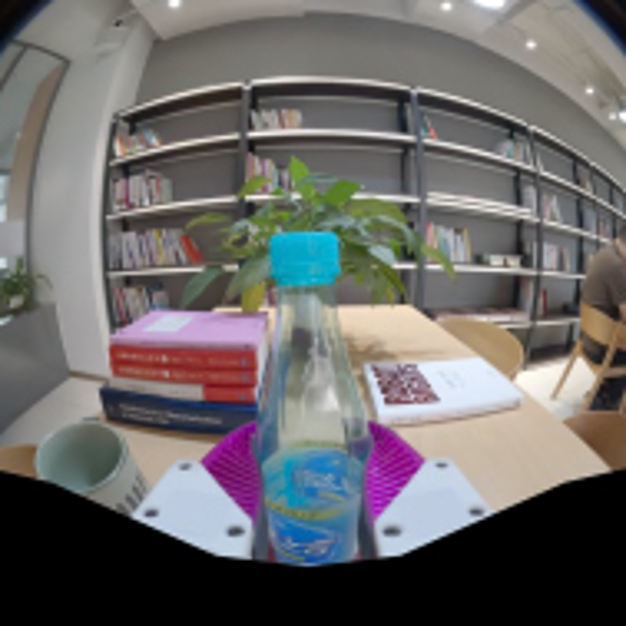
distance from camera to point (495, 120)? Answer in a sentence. Point (495, 120) sits 62.1 in from the camera.
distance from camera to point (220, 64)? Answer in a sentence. Point (220, 64) sits 61.0 in from the camera.
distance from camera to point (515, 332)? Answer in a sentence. Point (515, 332) sits 83.3 in from the camera.
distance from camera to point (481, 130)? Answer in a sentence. Point (481, 130) sits 67.2 in from the camera.
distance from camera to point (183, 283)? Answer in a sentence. Point (183, 283) sits 78.4 in from the camera.
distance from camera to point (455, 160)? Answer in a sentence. Point (455, 160) sits 70.3 in from the camera.
